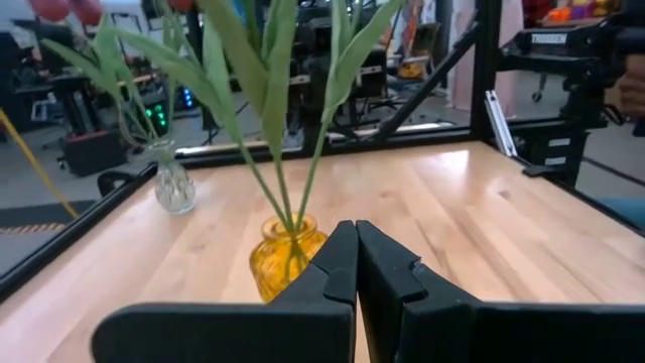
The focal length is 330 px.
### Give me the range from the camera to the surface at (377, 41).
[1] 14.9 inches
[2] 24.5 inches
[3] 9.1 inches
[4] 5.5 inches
3

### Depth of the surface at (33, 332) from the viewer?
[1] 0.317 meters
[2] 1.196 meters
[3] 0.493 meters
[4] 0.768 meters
1

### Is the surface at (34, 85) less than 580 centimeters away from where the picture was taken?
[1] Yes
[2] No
1

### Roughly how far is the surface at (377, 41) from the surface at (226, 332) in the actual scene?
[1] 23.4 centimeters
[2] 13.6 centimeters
1

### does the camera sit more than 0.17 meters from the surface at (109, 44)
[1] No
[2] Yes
2

